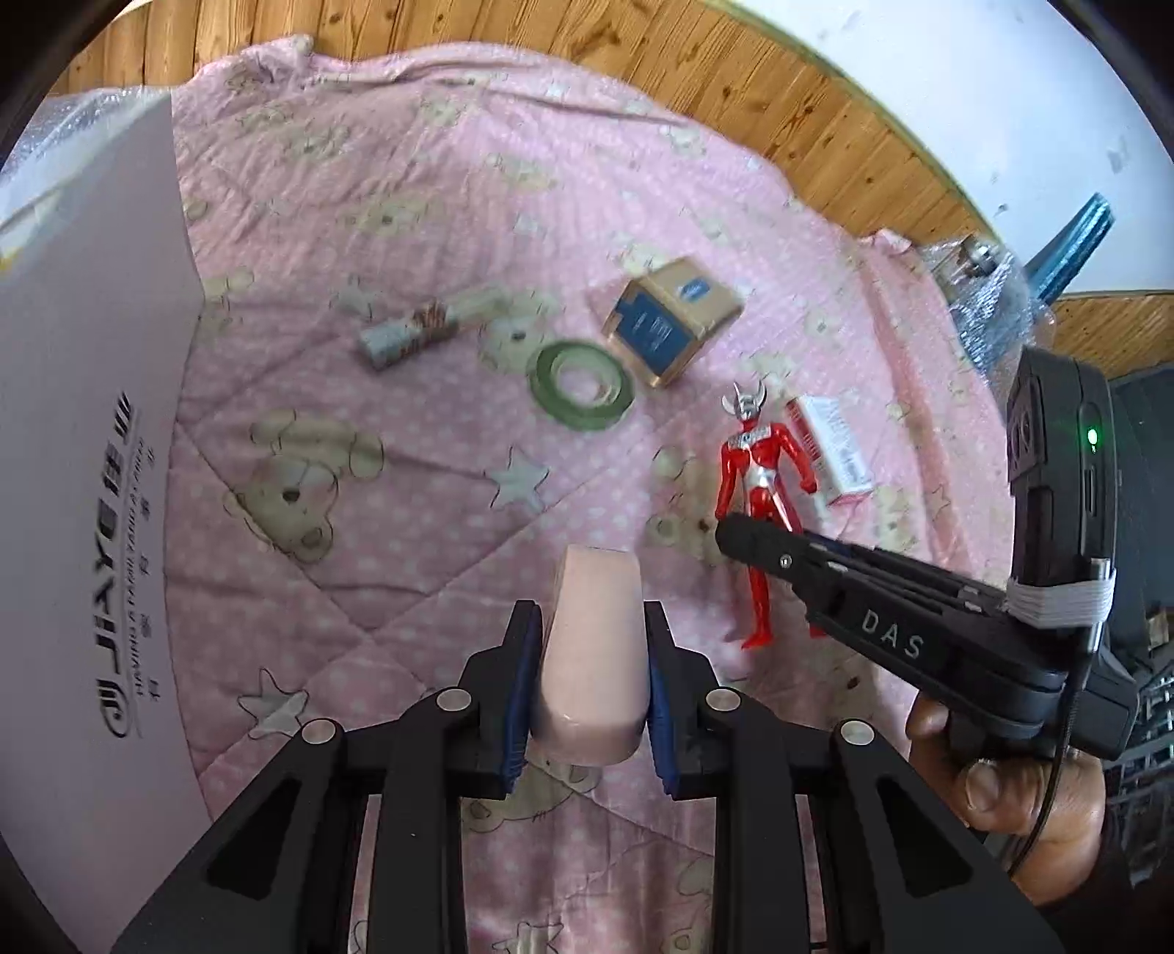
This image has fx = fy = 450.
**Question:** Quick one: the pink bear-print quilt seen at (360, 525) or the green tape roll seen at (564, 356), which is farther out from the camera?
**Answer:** green tape roll

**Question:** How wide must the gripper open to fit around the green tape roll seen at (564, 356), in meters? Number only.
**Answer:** 0.051

